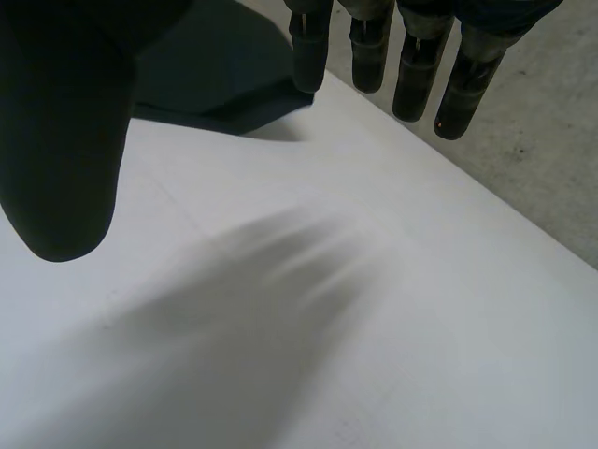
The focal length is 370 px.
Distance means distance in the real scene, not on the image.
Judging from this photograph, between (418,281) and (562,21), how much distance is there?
0.490m

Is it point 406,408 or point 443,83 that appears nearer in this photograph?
point 406,408

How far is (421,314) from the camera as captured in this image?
0.852 ft

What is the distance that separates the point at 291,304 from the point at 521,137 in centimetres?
54.3

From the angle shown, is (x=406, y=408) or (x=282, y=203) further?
(x=282, y=203)

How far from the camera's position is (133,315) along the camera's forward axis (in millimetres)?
171

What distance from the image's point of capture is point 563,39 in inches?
20.49

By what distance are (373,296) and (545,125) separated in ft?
1.604

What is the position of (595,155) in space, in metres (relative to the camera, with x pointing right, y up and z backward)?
(0.436, 0.096, -0.530)

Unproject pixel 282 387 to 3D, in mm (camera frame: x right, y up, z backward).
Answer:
(-6, -79, -175)

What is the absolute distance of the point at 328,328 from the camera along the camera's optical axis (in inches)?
8.43

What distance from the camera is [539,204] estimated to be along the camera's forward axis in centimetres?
58.6

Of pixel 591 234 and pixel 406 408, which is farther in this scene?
pixel 591 234

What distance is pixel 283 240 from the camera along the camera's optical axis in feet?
0.835

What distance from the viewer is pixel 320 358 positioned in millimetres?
196

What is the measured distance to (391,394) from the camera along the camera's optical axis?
0.200m

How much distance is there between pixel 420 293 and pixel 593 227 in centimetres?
45.1
